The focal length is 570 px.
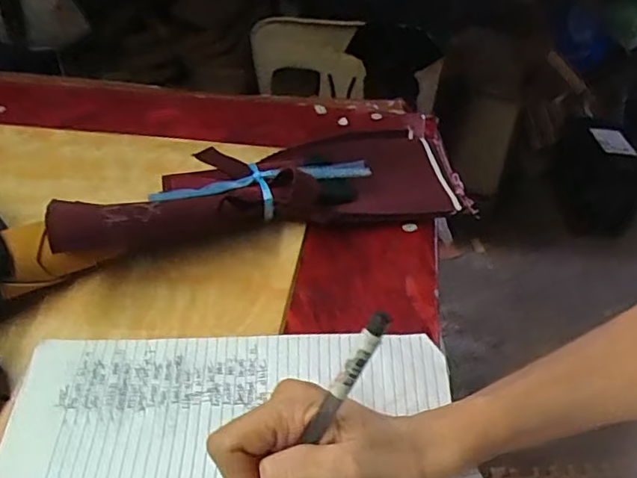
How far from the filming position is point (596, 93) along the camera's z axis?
195.3cm

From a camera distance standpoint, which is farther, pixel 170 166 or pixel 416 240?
pixel 170 166

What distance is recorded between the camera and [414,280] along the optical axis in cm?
41.7

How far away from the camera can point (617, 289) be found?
66.79 inches

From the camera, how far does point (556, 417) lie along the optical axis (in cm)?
29.1

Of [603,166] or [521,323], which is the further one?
[603,166]

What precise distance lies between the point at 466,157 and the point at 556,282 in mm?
471

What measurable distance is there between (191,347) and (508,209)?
1.64 m

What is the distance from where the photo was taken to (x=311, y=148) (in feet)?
1.60

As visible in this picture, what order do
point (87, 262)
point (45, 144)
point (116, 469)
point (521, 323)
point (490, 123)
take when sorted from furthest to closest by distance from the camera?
point (490, 123) → point (521, 323) → point (45, 144) → point (87, 262) → point (116, 469)

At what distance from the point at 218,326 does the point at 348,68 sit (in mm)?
844

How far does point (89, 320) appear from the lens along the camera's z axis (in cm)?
38.9

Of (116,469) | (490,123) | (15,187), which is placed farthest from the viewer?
(490,123)

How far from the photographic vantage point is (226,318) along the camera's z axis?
38.6 cm

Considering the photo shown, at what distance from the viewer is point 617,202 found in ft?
6.33

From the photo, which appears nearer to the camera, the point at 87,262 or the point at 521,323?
the point at 87,262

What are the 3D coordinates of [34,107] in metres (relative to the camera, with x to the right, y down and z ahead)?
(-0.306, -0.142, 0.615)

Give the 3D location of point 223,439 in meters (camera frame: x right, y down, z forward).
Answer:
(-0.041, 0.086, 0.244)

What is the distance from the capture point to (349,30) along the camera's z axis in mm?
1030

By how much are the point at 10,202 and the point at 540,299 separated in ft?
4.83

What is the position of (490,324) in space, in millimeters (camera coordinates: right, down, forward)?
(472, 236, 1566)

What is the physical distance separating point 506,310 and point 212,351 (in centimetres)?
138.8

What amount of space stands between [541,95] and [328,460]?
1.94 m
